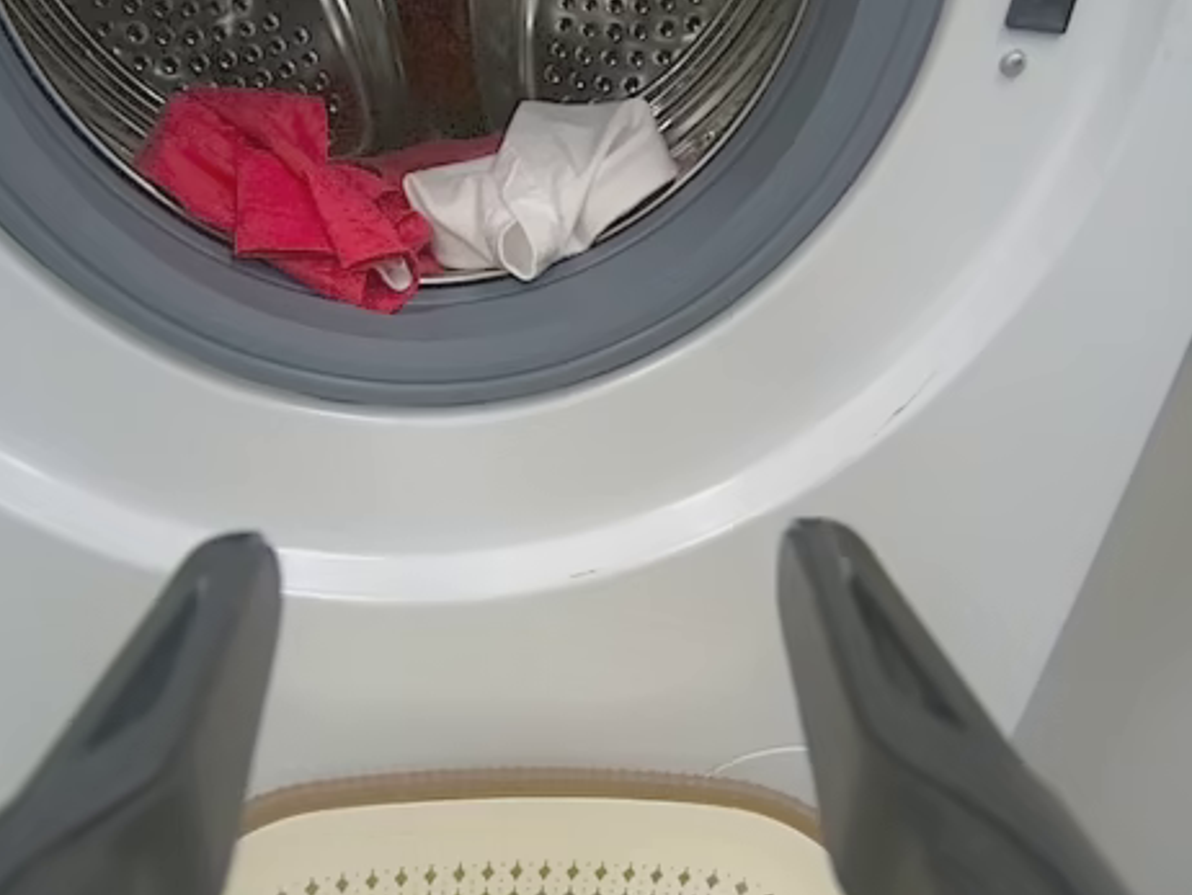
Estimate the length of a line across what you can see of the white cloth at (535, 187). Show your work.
True span ≈ 10.6 cm
Opposite edges: (435, 249), (653, 116)
Span in pixels = sqrt((653 - 435)^2 + (249 - 116)^2) = 255 px
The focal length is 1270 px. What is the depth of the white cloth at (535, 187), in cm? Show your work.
Distance from the camera = focal length * true span / span in pixels = 1270 * 10.6 / 255 = 52.8 cm
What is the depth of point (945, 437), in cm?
47.9
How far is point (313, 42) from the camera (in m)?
0.71
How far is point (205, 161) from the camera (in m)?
0.51
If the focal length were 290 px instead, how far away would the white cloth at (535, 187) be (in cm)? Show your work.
Distance from the camera = focal length * true span / span in pixels = 290 * 10.6 / 255 = 12.1 cm
